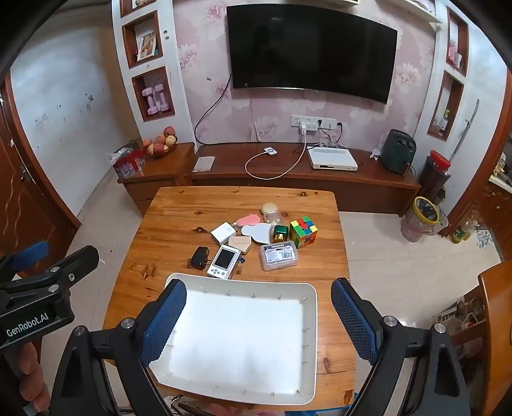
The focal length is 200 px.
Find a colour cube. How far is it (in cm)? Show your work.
Pixel: (303, 230)
Edges: (297, 219), (307, 244)
Size in pixels = √((307 - 297)² + (244 - 219)²) = 27 px
Real size ≈ 6.9 cm
Distance from the camera = focal length · real size / size in pixels = 200 · 6.9 / 27 = 51.1 cm
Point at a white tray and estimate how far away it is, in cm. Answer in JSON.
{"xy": [242, 341], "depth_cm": 36.4}
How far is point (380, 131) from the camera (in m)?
1.180
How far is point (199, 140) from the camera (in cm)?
138.8
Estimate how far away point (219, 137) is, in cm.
136.6
